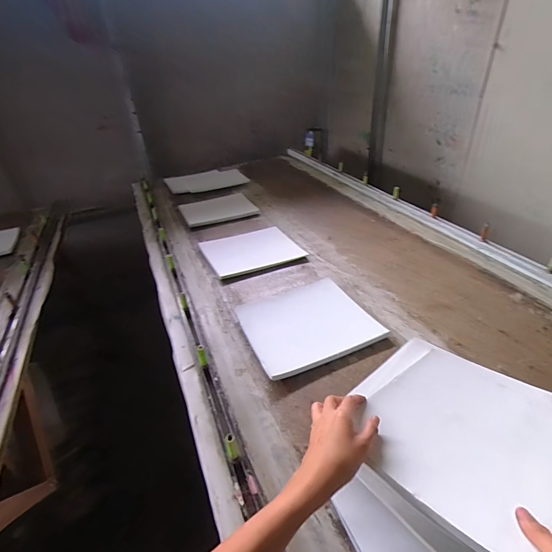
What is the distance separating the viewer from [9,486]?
62.9 centimetres

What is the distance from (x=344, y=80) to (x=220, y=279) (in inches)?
81.69

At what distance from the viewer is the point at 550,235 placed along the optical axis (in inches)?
44.39

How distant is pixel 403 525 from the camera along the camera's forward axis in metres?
0.396

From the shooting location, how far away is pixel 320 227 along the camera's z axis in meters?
1.196

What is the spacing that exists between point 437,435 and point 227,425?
0.987 feet

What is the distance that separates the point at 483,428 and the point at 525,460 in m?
0.055

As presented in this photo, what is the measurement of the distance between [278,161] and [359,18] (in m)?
1.127

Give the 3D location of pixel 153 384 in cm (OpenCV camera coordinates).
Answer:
(-47.2, 41.6, 128.1)

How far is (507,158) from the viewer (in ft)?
4.009

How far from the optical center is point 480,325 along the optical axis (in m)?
0.729

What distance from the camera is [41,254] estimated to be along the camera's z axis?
1.103 m

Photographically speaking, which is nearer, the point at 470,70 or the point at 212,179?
the point at 470,70

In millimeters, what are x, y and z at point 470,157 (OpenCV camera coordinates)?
(792, -483, 1355)

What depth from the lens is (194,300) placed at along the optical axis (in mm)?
862

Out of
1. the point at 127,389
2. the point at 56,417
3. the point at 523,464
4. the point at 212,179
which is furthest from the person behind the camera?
the point at 212,179

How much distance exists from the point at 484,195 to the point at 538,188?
8.31 inches

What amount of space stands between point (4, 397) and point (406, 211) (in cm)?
121.6

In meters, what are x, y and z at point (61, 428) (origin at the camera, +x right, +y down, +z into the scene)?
(-0.655, 0.466, 1.015)

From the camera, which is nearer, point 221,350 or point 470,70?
point 221,350

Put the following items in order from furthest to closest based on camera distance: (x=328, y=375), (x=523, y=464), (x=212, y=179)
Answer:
(x=212, y=179) → (x=328, y=375) → (x=523, y=464)

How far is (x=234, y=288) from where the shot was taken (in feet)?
2.926

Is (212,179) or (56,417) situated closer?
(56,417)
